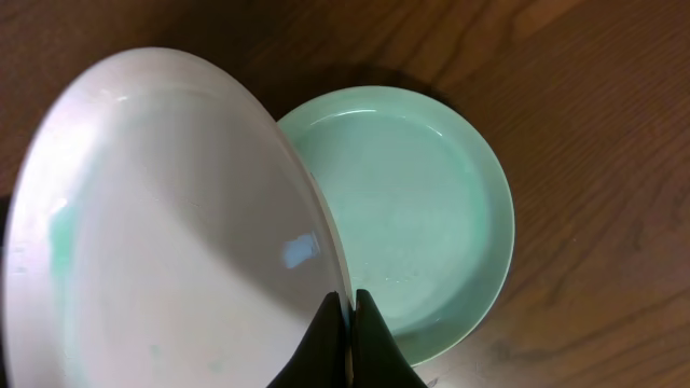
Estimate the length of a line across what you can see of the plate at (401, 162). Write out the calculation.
Actual size ≈ 17.4 cm
Opposite edges: (364, 87), (472, 330)
Size in the image = sqrt((472 - 364)^2 + (330 - 87)^2) = 266 px
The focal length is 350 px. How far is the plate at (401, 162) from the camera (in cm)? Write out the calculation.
Depth = focal length * actual size / size in the image = 350 * 17.4 / 266 = 22.9 cm
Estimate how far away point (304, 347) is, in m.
0.065
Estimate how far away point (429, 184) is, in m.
0.247
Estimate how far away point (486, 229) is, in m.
0.245
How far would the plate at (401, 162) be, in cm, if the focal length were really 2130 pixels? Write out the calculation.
Depth = focal length * actual size / size in the image = 2130 * 17.4 / 266 = 139.3 cm
